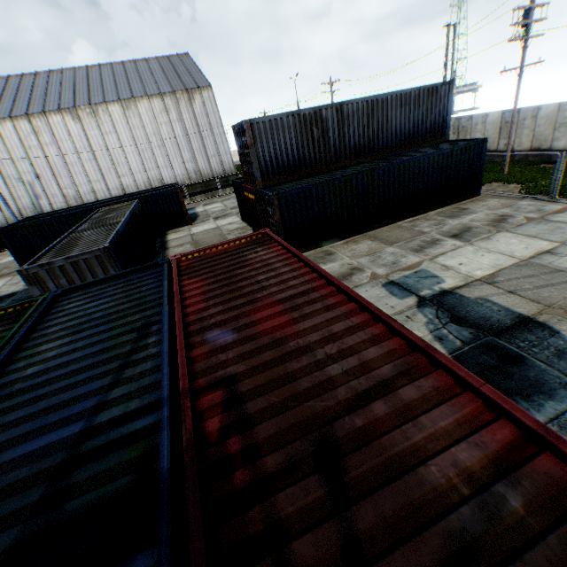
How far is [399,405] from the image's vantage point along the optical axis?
249 cm

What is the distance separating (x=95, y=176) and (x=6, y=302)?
2098 centimetres

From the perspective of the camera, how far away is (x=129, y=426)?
2830 millimetres

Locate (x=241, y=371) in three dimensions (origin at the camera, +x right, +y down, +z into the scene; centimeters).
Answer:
(-48, 100, 322)

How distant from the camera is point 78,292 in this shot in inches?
250

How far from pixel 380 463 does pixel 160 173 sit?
3686 centimetres

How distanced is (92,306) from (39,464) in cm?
350

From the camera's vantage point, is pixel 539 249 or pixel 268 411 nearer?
pixel 268 411

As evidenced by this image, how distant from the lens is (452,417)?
7.59 ft

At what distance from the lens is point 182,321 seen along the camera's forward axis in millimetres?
4223

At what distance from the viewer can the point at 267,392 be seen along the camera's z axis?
292 centimetres

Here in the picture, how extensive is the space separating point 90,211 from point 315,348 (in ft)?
76.1

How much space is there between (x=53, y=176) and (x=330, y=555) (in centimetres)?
3939

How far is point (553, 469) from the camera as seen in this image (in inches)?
73.9

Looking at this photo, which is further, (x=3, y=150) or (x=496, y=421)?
(x=3, y=150)

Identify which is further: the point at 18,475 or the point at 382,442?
the point at 18,475

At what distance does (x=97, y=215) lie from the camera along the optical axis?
17016 millimetres

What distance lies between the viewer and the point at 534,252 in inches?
386

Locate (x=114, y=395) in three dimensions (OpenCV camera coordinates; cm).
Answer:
(-194, 129, 326)

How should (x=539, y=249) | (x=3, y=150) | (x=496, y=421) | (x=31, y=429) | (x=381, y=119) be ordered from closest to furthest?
1. (x=496, y=421)
2. (x=31, y=429)
3. (x=539, y=249)
4. (x=381, y=119)
5. (x=3, y=150)

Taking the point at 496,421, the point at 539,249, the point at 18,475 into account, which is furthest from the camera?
the point at 539,249

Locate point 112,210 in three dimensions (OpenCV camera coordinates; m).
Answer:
(-10.75, -4.61, 17.88)

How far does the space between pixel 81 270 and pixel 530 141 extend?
2870 centimetres
